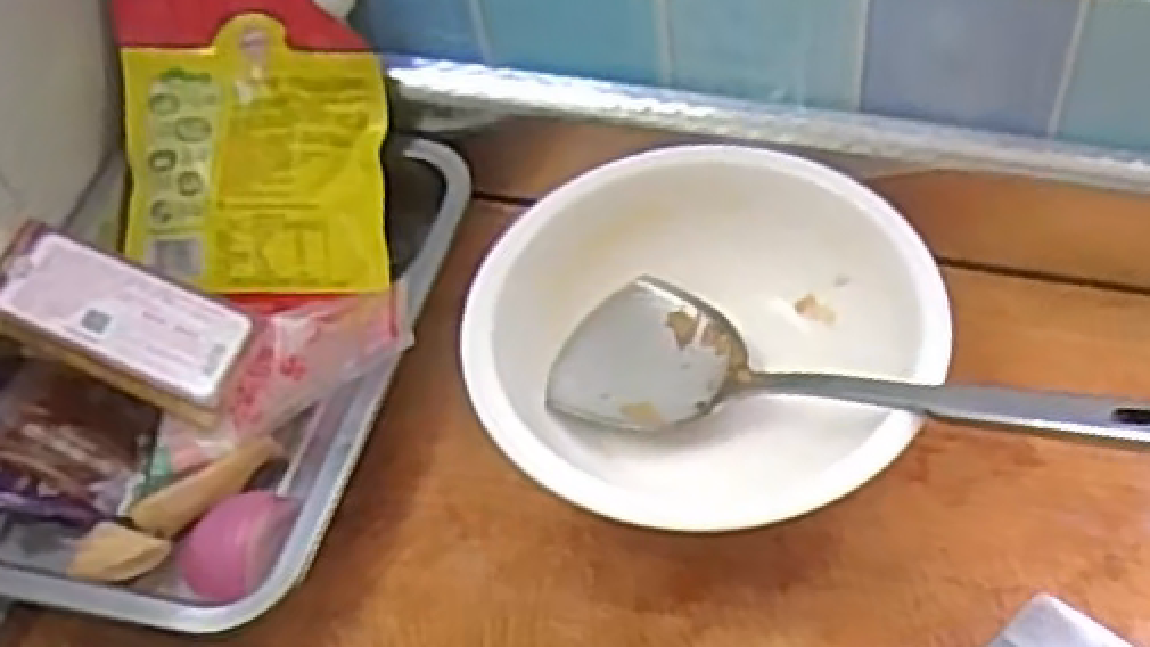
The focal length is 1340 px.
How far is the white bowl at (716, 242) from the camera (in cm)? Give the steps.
Edges: (460, 340), (951, 340)
Real size ≈ 23.9 cm
Apparent size = 951 - 460 = 491 px
Depth = focal length · real size / apparent size = 1340 · 23.9 / 491 = 65.2 cm
